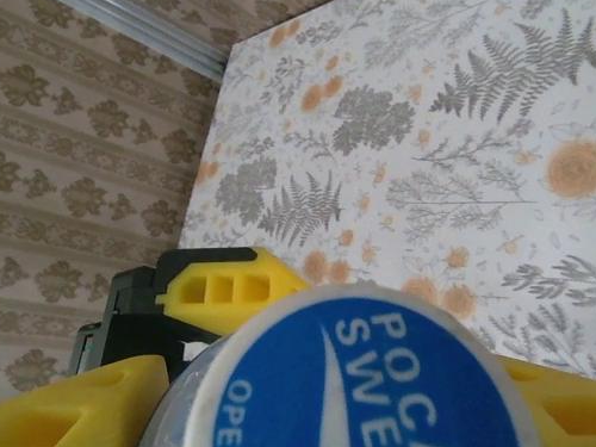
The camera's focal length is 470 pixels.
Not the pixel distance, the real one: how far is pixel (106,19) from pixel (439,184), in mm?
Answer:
I get 653 mm.
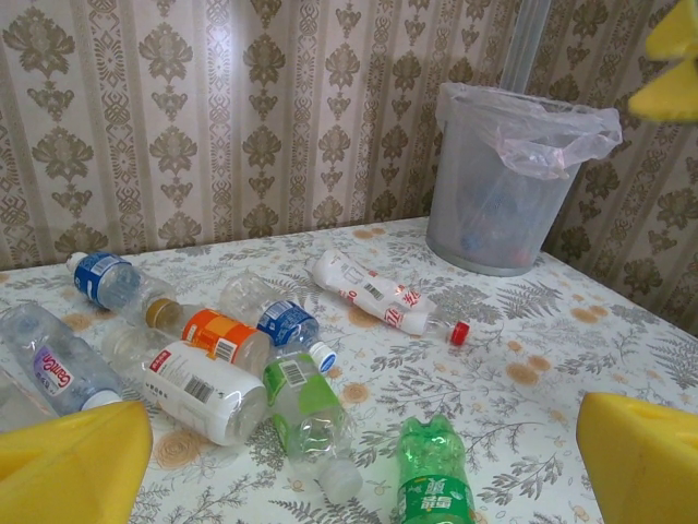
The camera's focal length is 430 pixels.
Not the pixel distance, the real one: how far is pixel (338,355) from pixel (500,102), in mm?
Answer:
I get 423 mm.
